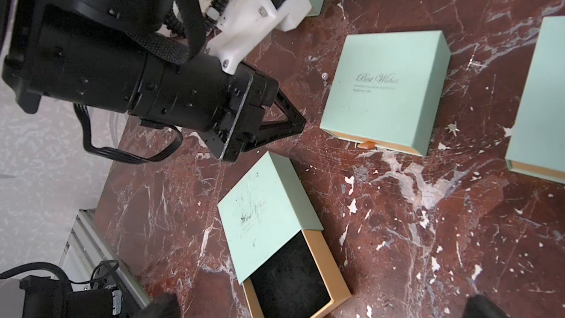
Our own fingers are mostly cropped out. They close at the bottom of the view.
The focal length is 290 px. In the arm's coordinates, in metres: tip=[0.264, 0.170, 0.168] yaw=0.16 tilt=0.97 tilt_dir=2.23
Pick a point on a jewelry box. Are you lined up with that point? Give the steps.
Jewelry box: at (267, 208)
Going straight down, the gripper lands at: (441, 278)
Error right in the image ≈ -0.147 m
Error up in the image ≈ 0.054 m
Image right, in the arm's axes = (cos(yaw), sin(yaw)) = (cos(0.16), sin(0.16)) = (0.987, 0.159)
Image up, in the arm's axes = (-sin(yaw), cos(yaw)) = (-0.159, 0.987)
Move = error right × image right + error up × image up = -0.147 × (0.987, 0.159) + 0.054 × (-0.159, 0.987) = (-0.154, 0.030) m
New position = tip + move = (0.264, 0.170) + (-0.154, 0.030) = (0.110, 0.200) m
Distance to move = √((-0.154)² + 0.030²) = 0.157 m
Lined up (within 0.02 m)? 0.157 ≥ 0.02, so no
